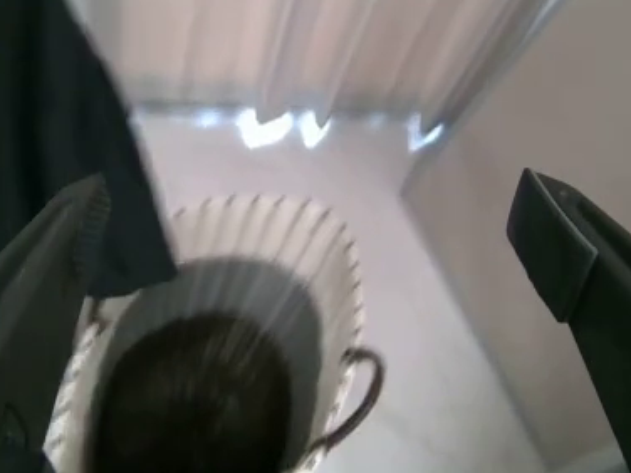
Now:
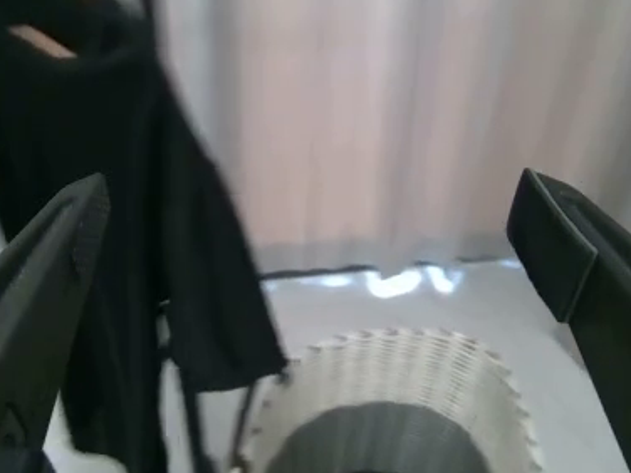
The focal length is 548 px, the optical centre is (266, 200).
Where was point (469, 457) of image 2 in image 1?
[304, 308]
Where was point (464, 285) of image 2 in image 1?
[329, 139]
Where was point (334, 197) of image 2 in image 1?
[218, 36]
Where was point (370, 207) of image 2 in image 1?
[252, 51]
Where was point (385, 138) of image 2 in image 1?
out of view
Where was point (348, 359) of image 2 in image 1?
[211, 221]
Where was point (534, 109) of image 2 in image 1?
out of view
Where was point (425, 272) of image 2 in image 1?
[297, 119]
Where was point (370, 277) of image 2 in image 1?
[243, 120]
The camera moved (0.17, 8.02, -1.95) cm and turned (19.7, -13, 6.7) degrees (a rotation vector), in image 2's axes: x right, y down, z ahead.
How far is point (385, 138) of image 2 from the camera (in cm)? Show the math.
Same point in image 1: out of view, so can't triangulate
Depth by eye: about 136.8 cm
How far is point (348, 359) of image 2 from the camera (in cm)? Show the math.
Same point in image 1: (211, 221)
Lens distortion: small
Without the rotation = (211, 221) rotated by (-19.7, 13, -6.7) degrees = (352, 420)
Shift in y = 420 - 359 = 61 px
Pixels from centre = 420 - 200 = 220 px
Depth = (focal length * move down - pixels from centre * move ahead) / shift = (548 * 8.02 - 220 * (-1.95)) / 61 = (4394.96 - (-429)) / 61 = 4823.96 / 61 = 79.1 cm
